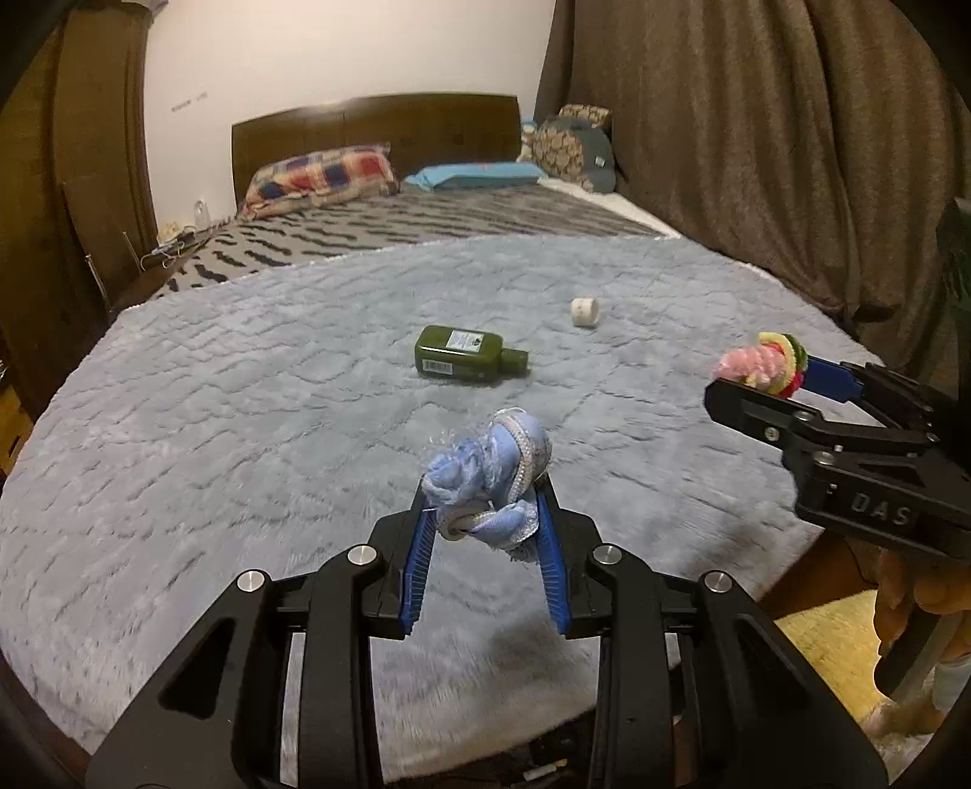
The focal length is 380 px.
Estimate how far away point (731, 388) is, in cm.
12.5
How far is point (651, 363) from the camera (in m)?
0.375
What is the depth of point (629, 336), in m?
0.422
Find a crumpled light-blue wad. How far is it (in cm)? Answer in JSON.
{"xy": [489, 471], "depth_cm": 9.6}
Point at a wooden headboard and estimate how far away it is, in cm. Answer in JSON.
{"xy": [377, 130], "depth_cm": 144.1}
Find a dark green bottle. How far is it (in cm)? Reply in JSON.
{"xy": [468, 355], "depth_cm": 34.3}
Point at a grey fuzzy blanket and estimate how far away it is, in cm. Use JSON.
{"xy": [243, 425], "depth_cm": 29.4}
